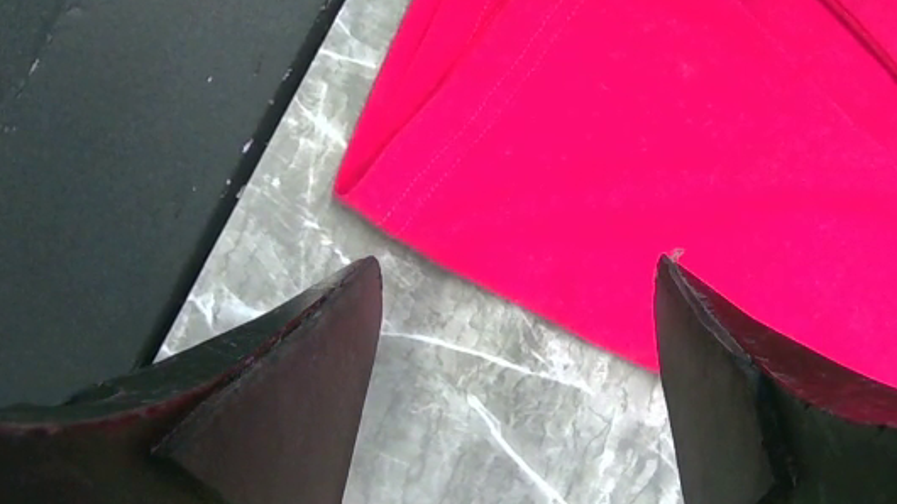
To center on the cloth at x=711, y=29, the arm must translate right.
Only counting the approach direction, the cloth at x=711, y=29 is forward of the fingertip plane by 0.131 m.
